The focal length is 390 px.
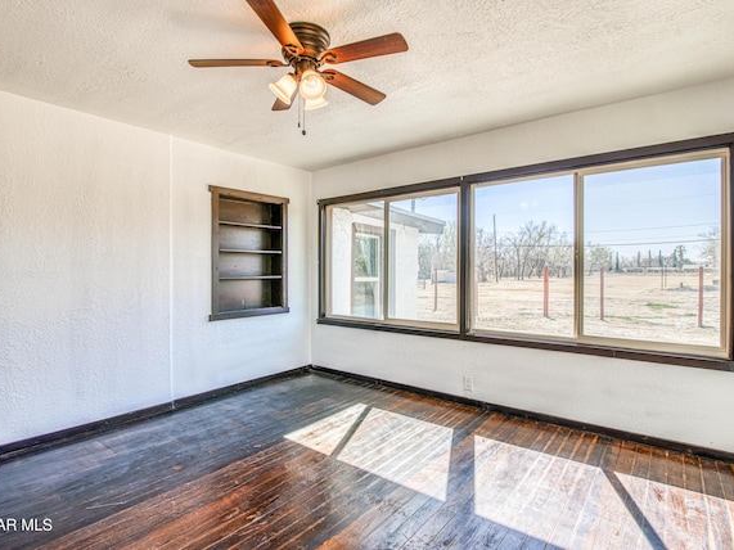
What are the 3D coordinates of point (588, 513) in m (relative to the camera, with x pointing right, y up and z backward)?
(1.22, -1.31, -2.12)

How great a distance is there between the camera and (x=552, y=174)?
337 cm

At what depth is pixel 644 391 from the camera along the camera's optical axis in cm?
290

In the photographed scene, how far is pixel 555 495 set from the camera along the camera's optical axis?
229 cm

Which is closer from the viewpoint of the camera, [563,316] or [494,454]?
[494,454]

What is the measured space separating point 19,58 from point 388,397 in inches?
152

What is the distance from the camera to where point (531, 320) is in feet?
11.6

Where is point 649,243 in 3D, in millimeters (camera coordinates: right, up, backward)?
(2204, 245, -2984)

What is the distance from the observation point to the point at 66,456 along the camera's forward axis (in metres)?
2.85

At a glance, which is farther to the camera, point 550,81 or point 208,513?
point 550,81

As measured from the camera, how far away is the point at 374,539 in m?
1.94

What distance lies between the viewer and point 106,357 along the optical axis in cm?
338

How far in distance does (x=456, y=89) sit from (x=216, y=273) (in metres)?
2.94

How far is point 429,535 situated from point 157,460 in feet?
6.49

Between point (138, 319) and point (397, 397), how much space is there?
2.61 metres

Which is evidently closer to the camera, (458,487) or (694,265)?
(458,487)

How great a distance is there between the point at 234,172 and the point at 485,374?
3.40 meters

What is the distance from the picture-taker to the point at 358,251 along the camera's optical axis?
5007mm

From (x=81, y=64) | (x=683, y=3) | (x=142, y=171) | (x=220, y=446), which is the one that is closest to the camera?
(x=683, y=3)

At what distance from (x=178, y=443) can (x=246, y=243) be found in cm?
232

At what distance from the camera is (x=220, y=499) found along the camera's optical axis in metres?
2.30

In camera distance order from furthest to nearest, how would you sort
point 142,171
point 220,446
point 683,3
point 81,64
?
point 142,171, point 220,446, point 81,64, point 683,3

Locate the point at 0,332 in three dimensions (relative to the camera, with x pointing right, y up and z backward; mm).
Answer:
(-2672, -418, -2887)
